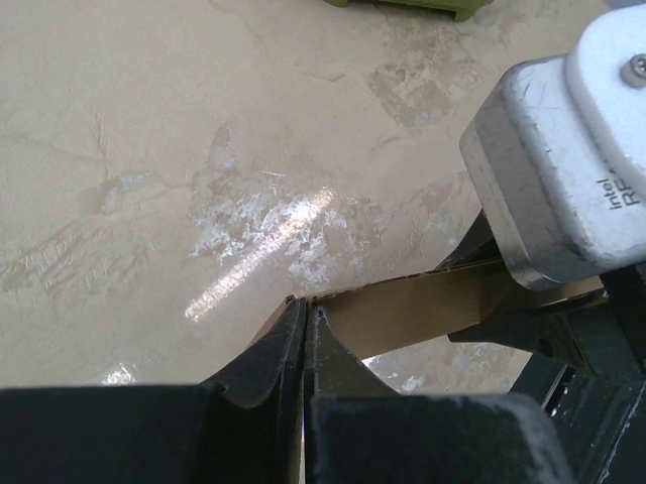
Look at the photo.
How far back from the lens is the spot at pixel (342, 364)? About 0.087 m
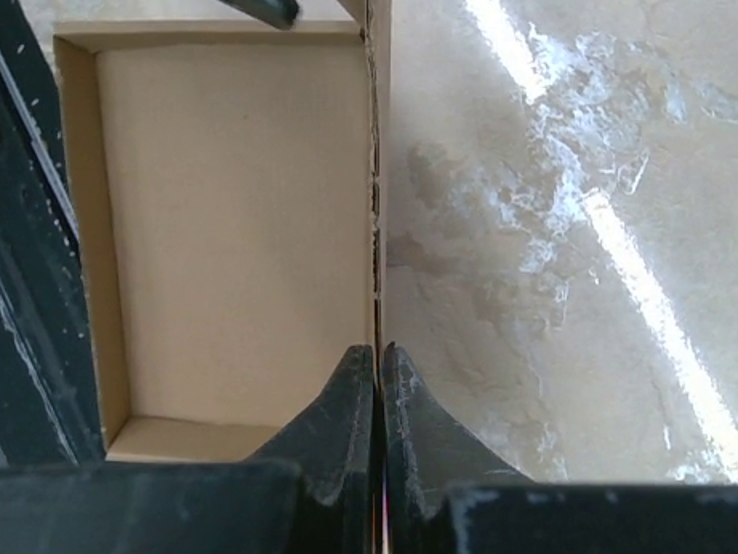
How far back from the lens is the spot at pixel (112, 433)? About 0.307 m
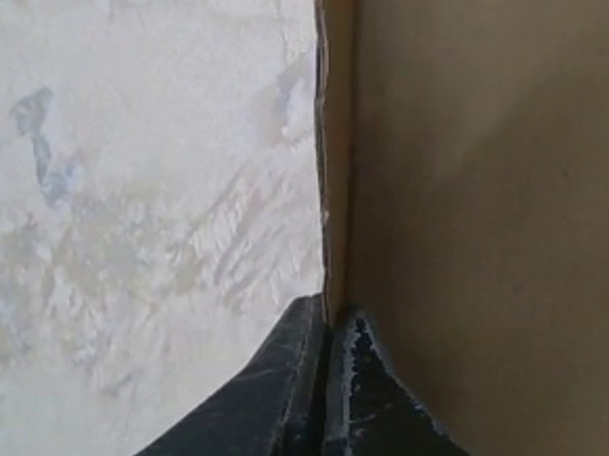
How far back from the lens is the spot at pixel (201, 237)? About 0.316 m
